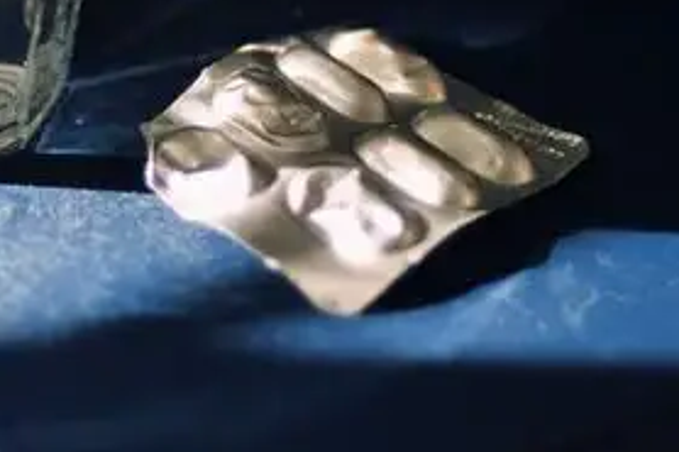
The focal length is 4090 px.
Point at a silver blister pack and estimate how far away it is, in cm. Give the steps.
Location: (343, 160)
Opposite edges: (152, 155), (582, 160)
Span in pixels = √((582 − 152)² + (160 − 155)²) = 430 px
True span ≈ 7.8 cm
Distance = focal length × true span / span in pixels = 4090 × 7.8 / 430 = 74.2 cm
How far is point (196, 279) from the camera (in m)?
0.72
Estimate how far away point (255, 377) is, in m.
0.70
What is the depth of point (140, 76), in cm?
77.7
